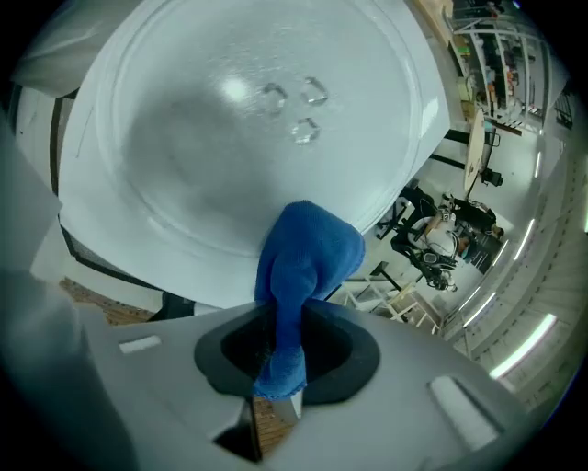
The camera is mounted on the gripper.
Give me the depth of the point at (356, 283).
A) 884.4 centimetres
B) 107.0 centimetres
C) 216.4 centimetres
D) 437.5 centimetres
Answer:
C) 216.4 centimetres
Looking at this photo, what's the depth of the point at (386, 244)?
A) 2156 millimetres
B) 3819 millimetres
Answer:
A) 2156 millimetres
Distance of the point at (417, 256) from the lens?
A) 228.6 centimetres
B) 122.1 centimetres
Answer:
B) 122.1 centimetres
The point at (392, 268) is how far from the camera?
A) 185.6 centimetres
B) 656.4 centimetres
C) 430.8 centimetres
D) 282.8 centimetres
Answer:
D) 282.8 centimetres
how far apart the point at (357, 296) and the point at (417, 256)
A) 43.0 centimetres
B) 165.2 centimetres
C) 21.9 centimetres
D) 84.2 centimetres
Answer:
B) 165.2 centimetres
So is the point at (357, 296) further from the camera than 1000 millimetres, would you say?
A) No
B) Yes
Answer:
B) Yes
